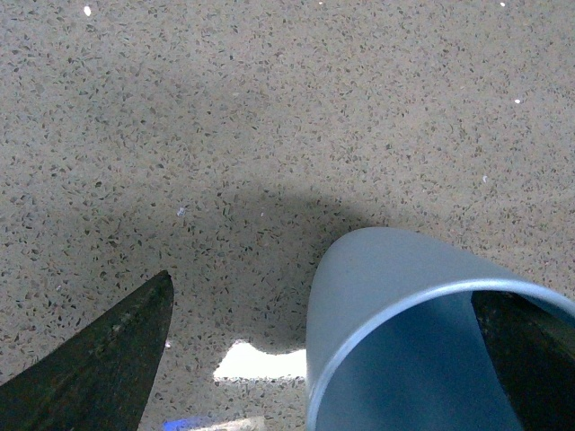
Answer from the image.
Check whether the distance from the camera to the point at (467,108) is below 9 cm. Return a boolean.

False

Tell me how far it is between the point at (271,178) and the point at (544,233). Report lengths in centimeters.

17.7 cm

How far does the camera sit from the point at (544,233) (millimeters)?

224 mm

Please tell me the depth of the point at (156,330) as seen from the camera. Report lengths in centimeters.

9.0 cm

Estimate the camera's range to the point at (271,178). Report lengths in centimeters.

18.6 cm

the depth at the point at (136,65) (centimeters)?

17.4 cm

